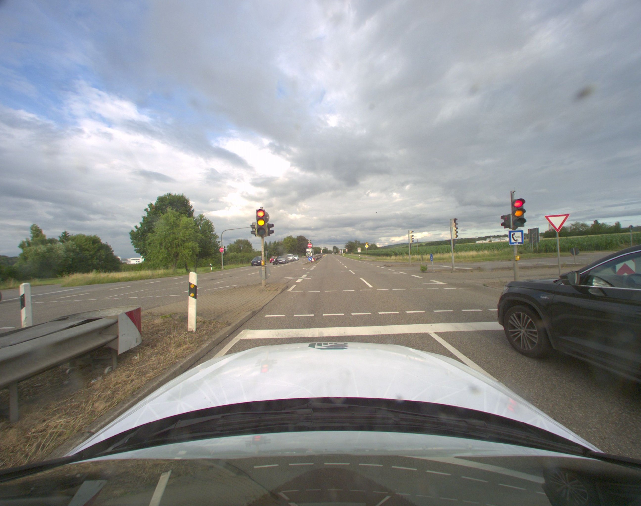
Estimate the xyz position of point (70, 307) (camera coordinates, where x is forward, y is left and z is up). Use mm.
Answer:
(8867, 9419, -2046)

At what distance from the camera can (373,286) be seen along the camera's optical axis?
34.6 feet

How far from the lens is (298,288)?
10.5 metres

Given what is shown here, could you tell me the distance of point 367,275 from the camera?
53.1ft

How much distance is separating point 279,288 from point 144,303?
4704mm

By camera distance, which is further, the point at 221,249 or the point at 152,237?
the point at 221,249

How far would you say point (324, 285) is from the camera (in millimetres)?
11127

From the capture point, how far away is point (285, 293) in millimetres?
9420

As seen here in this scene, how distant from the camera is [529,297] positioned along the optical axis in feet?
10.8

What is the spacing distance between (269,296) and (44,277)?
93.1 metres

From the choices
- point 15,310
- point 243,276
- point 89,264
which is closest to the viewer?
point 15,310

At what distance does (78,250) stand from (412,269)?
99285 millimetres

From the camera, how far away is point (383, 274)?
1657 cm

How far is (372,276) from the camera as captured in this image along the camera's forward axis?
15.1 meters

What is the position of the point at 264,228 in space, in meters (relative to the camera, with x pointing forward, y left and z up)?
(10.36, 2.60, 0.97)

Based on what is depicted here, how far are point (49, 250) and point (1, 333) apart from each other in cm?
9314

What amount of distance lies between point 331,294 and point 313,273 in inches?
387

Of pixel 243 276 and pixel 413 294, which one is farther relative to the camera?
pixel 243 276

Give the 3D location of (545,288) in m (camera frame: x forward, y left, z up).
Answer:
(3.12, -2.87, -0.48)

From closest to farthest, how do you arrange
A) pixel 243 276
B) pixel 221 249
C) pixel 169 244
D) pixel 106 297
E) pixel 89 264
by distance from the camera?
pixel 106 297 < pixel 243 276 < pixel 169 244 < pixel 221 249 < pixel 89 264

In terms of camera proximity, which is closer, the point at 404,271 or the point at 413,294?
the point at 413,294

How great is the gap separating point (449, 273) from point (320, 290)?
35.3 ft

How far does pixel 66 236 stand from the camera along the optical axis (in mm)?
77922
